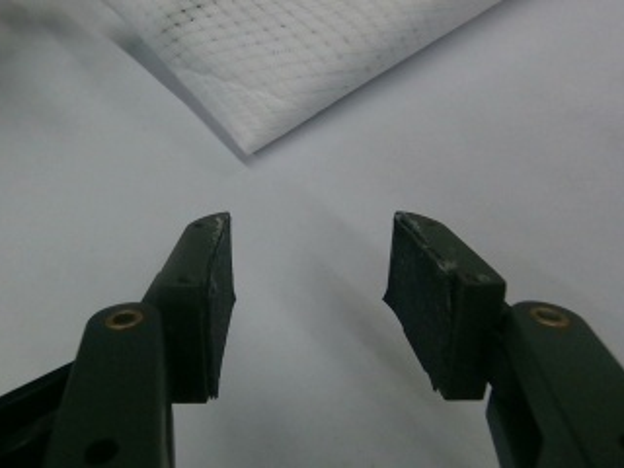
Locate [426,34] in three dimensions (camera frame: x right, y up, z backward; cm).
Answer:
(4.8, 8.5, -18.3)

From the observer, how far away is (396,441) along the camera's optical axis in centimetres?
12.3

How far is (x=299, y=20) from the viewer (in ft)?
0.569

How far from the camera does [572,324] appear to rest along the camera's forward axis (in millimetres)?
69

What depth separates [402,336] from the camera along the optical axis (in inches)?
5.40

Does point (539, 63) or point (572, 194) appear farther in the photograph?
point (539, 63)

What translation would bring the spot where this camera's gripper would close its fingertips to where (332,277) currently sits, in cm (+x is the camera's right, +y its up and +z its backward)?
(0.5, -0.9, -3.8)

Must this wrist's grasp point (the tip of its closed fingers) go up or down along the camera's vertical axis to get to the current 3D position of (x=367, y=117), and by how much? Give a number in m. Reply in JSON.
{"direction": "up", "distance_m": 0.056}

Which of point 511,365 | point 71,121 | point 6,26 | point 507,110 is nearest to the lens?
point 511,365

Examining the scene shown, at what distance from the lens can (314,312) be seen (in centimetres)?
14.5

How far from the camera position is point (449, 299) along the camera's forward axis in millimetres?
74

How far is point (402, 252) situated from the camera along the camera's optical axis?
9.4 cm

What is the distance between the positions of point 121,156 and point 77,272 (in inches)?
2.26

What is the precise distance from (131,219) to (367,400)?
0.117 m

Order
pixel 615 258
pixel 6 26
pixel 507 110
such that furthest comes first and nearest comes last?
pixel 6 26 → pixel 507 110 → pixel 615 258

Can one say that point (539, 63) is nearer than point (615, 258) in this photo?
No

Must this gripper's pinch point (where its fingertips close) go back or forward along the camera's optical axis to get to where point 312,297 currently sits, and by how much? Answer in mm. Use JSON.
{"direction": "forward", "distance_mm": 35}

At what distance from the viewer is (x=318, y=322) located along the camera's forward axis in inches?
5.63

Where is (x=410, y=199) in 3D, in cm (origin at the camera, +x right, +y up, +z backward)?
(3.6, 1.3, -16.0)

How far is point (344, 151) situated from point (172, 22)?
0.319ft

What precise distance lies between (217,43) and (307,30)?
0.038 meters

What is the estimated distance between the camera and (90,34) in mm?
238

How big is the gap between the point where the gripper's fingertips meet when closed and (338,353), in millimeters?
41

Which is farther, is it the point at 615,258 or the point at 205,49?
the point at 205,49

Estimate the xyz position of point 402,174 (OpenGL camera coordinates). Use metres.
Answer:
(0.035, 0.023, -0.166)

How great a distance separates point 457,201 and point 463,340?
9.3 cm

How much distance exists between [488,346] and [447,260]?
0.016 m
